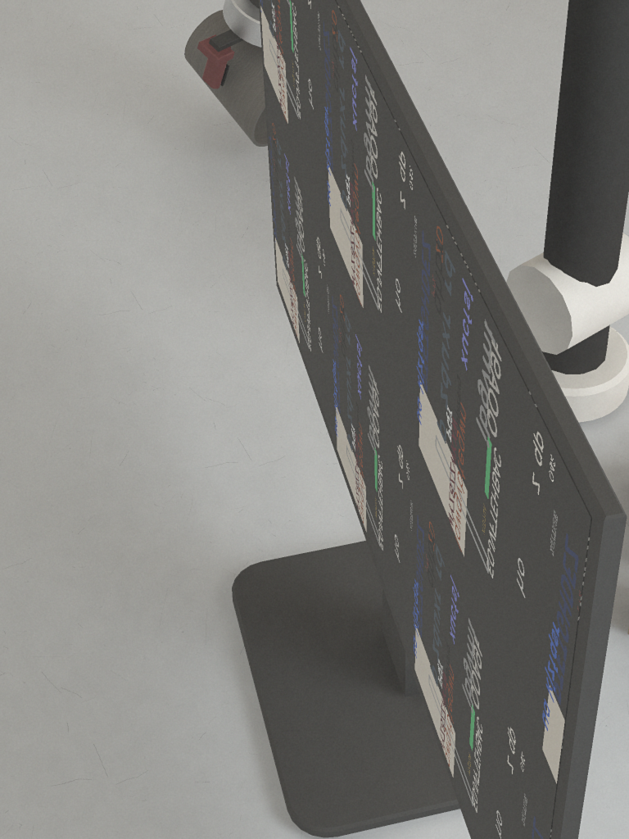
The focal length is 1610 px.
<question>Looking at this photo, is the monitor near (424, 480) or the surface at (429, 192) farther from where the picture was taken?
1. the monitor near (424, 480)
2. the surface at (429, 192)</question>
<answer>1. the monitor near (424, 480)</answer>
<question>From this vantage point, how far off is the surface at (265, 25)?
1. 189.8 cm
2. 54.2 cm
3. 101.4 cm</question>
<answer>3. 101.4 cm</answer>
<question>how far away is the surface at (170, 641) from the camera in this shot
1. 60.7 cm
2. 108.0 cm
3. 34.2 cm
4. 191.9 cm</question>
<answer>2. 108.0 cm</answer>
